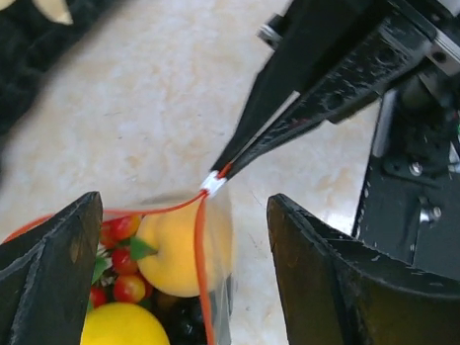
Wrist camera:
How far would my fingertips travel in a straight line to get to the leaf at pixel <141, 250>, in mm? Something like 165mm.
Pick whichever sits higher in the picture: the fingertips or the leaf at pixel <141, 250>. In the picture, the fingertips appear higher than the leaf at pixel <141, 250>.
